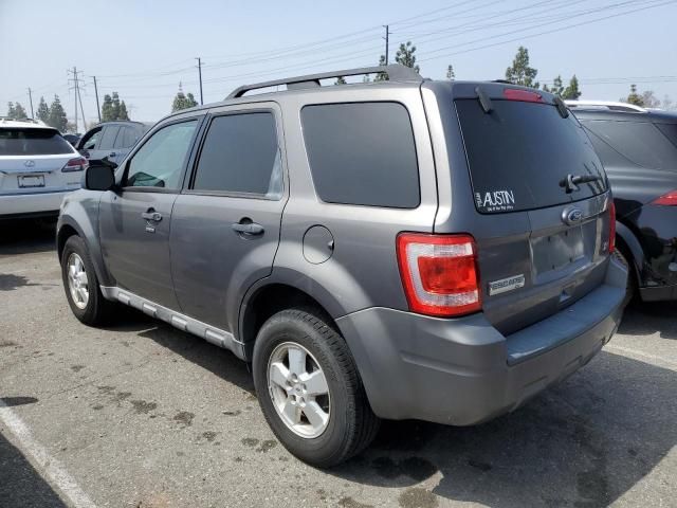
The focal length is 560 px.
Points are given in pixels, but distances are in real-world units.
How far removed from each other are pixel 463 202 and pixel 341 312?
709 mm

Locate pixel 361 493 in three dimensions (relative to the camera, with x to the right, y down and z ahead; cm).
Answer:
(11, 112, 262)

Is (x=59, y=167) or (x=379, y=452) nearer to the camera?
(x=379, y=452)

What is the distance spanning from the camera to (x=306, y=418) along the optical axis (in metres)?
2.87

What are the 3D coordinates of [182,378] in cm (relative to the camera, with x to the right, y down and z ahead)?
(-108, 86, 386)

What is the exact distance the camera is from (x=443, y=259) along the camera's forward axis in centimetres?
223

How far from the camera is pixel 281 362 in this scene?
9.53ft

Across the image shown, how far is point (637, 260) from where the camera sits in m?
4.52

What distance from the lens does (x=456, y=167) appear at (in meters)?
2.28

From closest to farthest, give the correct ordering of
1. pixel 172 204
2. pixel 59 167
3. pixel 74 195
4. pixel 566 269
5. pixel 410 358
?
pixel 410 358, pixel 566 269, pixel 172 204, pixel 74 195, pixel 59 167

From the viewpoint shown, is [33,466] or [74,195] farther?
[74,195]

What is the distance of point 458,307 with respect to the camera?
2244mm

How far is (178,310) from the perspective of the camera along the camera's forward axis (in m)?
3.67

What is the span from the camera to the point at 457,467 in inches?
111

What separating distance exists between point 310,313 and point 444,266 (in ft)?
2.53

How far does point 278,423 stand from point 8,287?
466cm

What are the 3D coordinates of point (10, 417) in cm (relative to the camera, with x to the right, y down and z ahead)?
(-196, 97, 333)

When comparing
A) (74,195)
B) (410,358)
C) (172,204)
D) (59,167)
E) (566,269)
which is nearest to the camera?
(410,358)

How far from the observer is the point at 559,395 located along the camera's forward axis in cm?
356

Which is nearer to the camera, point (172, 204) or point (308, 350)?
point (308, 350)

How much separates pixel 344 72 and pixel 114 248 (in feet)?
7.56

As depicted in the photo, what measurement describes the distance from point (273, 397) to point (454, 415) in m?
1.05

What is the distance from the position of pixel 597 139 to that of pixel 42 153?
24.2 feet
